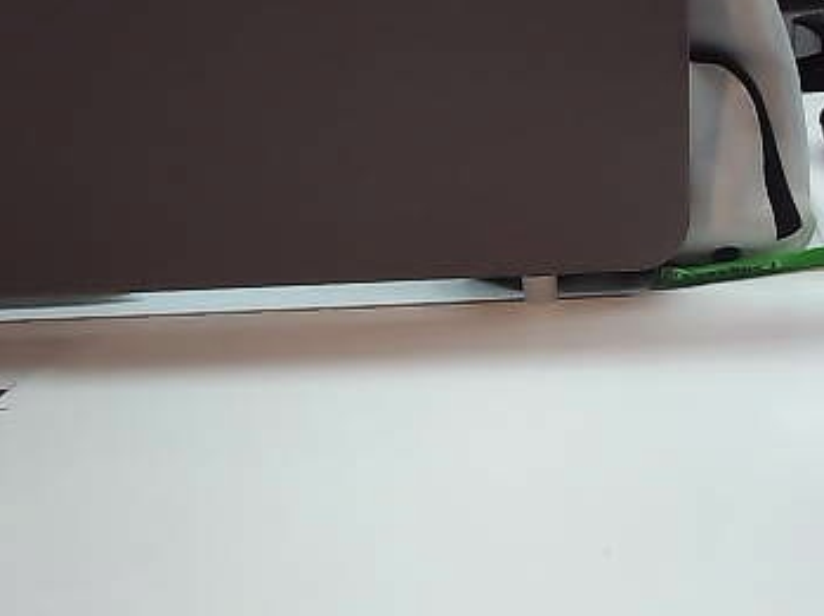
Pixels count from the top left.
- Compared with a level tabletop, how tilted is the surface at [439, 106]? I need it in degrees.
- About 88°.
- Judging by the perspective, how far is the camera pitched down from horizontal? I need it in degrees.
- About 19°.
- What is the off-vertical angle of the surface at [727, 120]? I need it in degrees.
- About 16°.
